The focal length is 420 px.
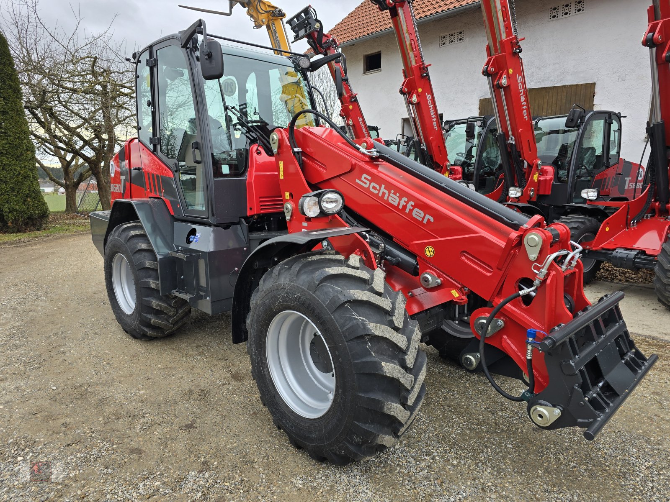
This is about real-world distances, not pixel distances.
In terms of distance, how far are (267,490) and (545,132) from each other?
699 centimetres

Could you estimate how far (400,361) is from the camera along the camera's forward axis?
6.83 feet

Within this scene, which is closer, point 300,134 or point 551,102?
point 300,134

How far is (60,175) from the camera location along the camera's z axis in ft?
54.7

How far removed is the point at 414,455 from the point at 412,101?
621 centimetres

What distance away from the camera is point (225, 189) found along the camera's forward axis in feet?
10.9

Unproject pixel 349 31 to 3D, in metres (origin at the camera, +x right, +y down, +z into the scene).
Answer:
(0.53, -8.23, 15.93)

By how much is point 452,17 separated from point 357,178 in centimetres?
1244

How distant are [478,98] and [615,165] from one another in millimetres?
6640

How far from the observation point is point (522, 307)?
221 cm

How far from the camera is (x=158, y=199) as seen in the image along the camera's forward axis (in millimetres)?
4012

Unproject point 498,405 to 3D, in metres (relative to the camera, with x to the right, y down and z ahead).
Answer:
(1.14, 1.08, 2.95)

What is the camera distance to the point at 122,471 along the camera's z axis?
2357 millimetres

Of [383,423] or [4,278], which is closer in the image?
[383,423]

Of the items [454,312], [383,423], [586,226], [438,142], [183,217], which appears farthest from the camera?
[438,142]

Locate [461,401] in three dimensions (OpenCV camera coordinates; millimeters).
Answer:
(896, 1067, 3004)

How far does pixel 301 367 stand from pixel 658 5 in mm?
5584

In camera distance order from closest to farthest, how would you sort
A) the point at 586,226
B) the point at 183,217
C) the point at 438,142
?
1. the point at 183,217
2. the point at 586,226
3. the point at 438,142

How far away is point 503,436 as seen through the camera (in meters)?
2.61

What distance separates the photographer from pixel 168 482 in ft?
7.45

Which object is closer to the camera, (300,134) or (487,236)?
(487,236)

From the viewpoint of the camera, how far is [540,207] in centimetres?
704

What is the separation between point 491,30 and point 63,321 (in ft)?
22.5
